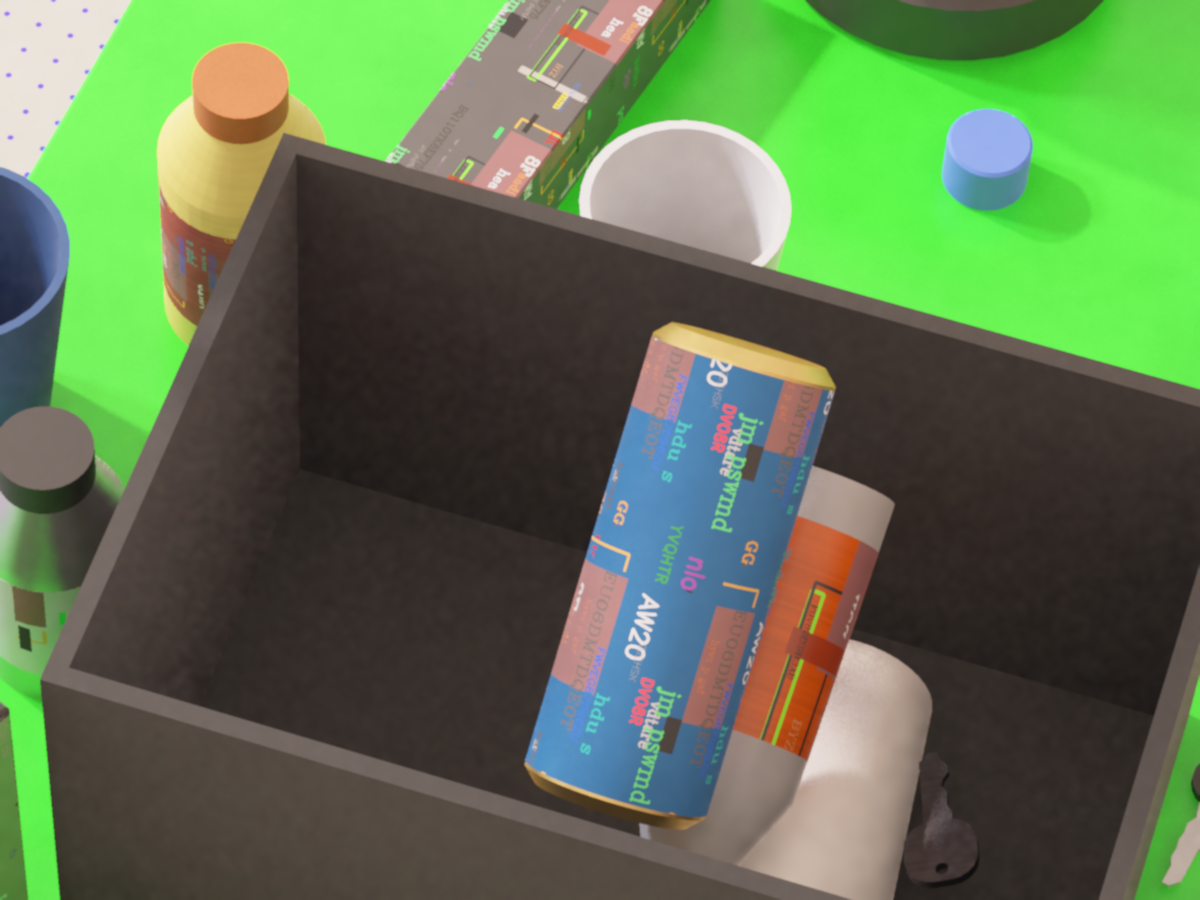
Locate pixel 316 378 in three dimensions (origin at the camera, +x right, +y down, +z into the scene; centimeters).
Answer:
(-8.8, -2.2, 163.5)

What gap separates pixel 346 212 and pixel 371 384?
86 mm

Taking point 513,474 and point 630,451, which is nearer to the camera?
point 630,451

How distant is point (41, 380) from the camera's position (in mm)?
1648

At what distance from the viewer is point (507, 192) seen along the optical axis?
1701mm

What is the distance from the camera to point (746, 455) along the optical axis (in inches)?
56.41

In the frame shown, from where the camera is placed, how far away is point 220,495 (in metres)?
1.57

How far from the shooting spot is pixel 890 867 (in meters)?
1.55

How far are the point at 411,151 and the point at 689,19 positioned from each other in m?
0.13

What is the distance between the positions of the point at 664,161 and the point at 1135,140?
211mm

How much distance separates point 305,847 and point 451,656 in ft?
0.61

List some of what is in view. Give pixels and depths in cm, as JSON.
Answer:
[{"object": "bottle", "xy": [46, 533], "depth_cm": 156.3}, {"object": "cylinder", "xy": [987, 159], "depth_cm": 173.9}]

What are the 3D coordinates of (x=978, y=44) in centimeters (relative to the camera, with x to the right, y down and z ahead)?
(12.8, -13.8, 177.6)

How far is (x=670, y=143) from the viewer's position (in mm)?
1630

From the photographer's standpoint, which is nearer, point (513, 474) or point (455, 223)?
point (455, 223)

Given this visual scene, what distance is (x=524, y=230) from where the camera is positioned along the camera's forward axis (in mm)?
1537

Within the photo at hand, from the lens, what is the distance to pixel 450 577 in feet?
5.44

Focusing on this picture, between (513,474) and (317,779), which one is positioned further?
(513,474)
